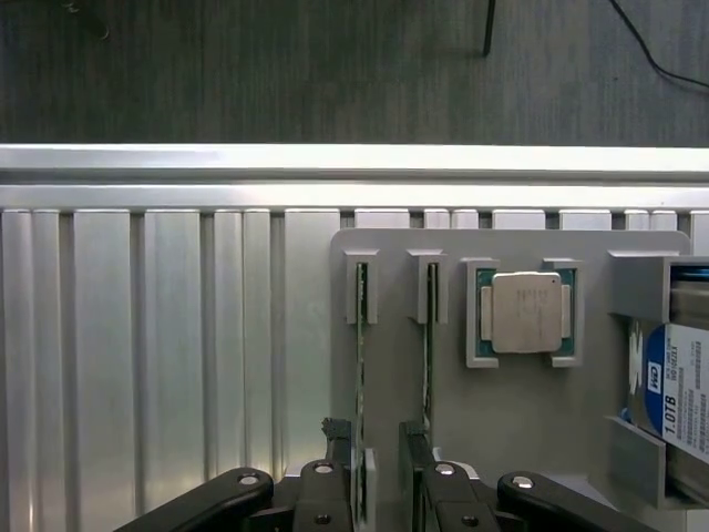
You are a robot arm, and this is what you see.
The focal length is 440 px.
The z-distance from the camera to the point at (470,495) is 9.5 cm.
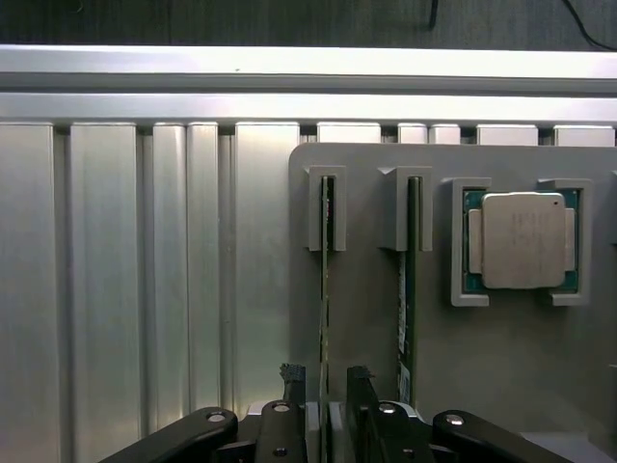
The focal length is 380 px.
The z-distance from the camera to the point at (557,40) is 104.9 cm.
